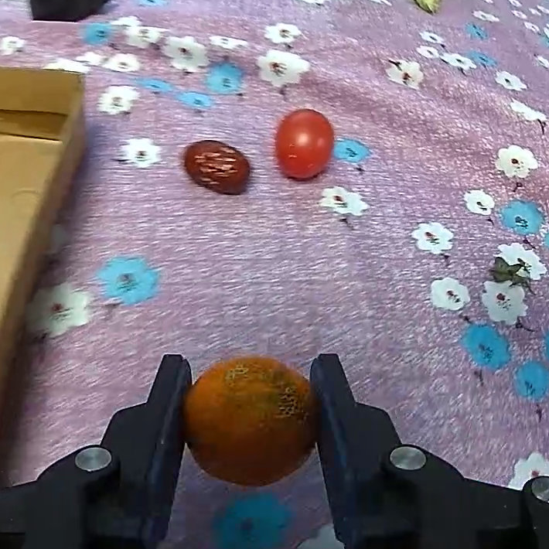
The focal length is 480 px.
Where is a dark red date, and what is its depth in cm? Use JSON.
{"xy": [216, 165], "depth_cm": 20.3}
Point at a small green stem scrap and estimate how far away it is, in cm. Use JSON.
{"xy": [509, 270], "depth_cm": 19.8}
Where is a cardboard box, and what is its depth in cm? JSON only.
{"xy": [41, 218], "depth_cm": 16.2}
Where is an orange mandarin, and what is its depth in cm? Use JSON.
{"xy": [251, 419], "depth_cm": 9.9}
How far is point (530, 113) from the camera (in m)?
0.243
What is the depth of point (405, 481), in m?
0.072
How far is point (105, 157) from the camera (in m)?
0.222
